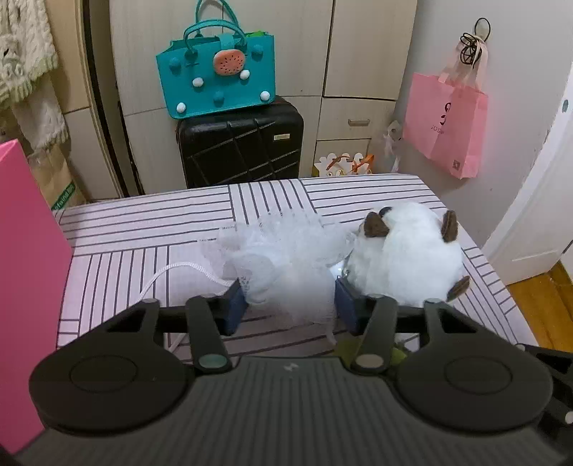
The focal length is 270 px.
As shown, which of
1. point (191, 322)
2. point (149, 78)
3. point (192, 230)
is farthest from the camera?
point (149, 78)

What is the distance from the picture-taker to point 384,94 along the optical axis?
37.31 inches

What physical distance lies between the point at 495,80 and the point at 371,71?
0.484 meters

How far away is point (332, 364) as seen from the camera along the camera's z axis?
0.057 metres

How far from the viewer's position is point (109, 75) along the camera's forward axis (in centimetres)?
75.7

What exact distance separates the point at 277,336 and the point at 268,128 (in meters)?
0.629

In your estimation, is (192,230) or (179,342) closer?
(179,342)

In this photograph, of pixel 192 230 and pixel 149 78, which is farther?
pixel 149 78

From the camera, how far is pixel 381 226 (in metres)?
0.140

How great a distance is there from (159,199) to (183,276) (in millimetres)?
93

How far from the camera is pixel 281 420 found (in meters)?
0.039

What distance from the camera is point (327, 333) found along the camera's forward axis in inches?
6.13

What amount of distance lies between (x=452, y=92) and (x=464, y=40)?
0.181m

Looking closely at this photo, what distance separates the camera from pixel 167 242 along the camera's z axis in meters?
0.197

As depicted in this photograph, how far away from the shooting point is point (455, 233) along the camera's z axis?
0.129 metres

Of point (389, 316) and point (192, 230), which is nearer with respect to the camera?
point (389, 316)

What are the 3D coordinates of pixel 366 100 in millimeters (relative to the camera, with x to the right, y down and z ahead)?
(304, -478, 951)

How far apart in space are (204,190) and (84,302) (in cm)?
15.0

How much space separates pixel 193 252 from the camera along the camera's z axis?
0.193 meters

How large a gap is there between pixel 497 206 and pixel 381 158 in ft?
1.794

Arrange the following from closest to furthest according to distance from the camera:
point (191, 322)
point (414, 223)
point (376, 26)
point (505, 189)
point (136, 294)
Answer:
point (191, 322) < point (414, 223) < point (136, 294) < point (505, 189) < point (376, 26)

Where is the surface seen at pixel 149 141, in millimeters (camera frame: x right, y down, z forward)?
(-487, -278, 813)

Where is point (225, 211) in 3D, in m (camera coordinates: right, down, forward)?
(-0.055, -0.009, 0.227)
